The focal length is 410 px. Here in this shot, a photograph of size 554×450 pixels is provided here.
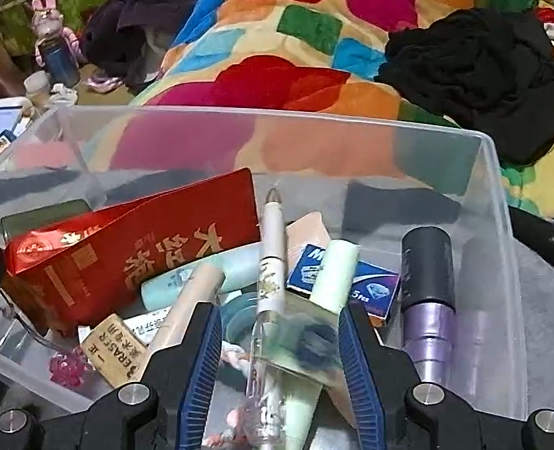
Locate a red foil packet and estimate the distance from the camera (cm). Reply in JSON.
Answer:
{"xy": [137, 253], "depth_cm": 19.2}

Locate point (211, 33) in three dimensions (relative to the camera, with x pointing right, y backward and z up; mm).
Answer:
(-111, -641, 326)

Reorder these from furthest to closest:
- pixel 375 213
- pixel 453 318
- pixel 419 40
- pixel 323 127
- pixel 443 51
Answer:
pixel 419 40 → pixel 443 51 → pixel 375 213 → pixel 323 127 → pixel 453 318

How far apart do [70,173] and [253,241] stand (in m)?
0.137

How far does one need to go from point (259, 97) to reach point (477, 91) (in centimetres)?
30.1

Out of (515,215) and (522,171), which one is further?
(522,171)

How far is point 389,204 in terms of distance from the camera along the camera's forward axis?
0.215 metres

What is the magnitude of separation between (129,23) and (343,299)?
2.866ft

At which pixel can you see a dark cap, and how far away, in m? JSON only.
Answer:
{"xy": [427, 266], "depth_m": 0.181}

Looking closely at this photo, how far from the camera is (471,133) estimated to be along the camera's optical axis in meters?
0.174

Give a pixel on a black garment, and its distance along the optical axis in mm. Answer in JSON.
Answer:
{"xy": [477, 65], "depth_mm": 509}

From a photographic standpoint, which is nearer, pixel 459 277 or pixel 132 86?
pixel 459 277

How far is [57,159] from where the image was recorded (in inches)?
9.43

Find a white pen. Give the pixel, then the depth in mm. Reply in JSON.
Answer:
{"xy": [267, 279], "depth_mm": 179}

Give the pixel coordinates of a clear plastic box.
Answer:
(507, 239)

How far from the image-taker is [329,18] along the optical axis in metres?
0.630

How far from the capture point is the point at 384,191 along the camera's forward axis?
0.687ft

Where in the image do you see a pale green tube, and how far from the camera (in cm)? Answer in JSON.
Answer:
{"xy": [337, 273], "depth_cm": 16.9}

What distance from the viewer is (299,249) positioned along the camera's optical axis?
0.212 metres

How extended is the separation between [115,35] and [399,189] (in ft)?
2.891

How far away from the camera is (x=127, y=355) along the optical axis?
166 mm

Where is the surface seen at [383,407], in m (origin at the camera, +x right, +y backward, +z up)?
(0.022, -0.076, -0.037)

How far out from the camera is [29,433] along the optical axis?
0.062 m
